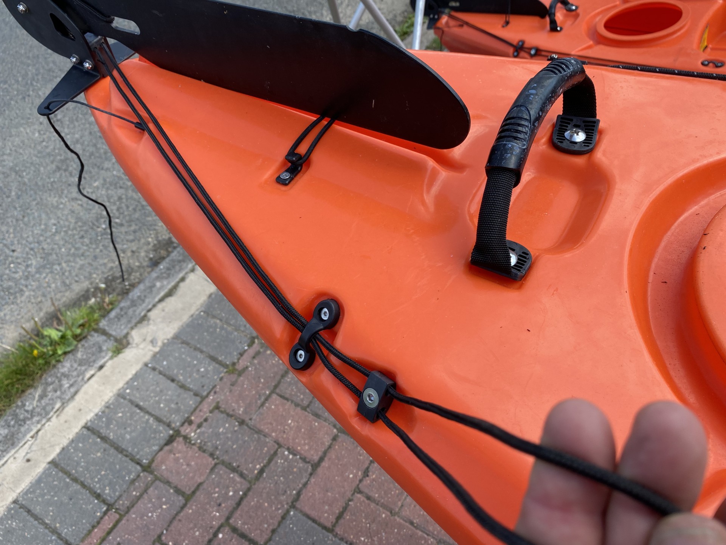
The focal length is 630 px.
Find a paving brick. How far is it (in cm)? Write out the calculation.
Pixel: (334, 481)
Endpoints: (313, 517), (355, 442)
Size in pixels = sqrt((355 - 313)^2 + (517 - 442)^2) = 86 px
Real size: about 15.2 cm
Depth = focal length * real size / size in pixels = 630 * 15.2 / 86 = 111.3 cm
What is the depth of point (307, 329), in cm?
68.8
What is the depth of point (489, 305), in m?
0.660
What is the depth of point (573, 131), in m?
0.769
